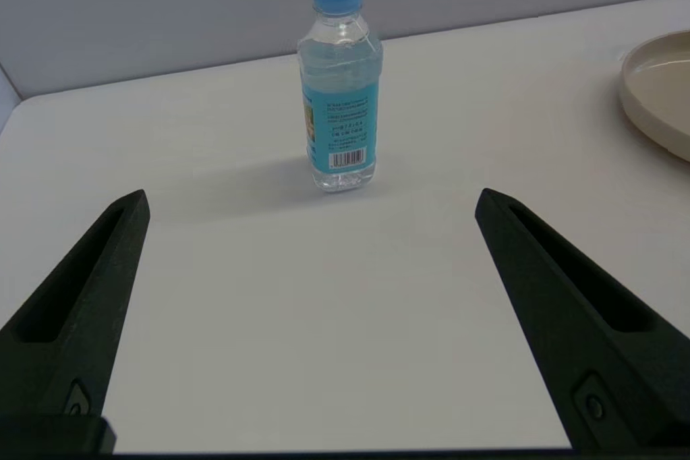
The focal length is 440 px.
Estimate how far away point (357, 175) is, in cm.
37.7
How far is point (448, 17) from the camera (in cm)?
54.4
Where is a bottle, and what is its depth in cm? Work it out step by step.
Pixel: (340, 54)
Edges: (301, 83), (378, 83)
Span in pixels = 378 − 301 = 77 px
Real span ≈ 5.5 cm
Depth = focal length × real span / span in pixels = 440 × 5.5 / 77 = 31.4 cm
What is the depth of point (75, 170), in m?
0.449
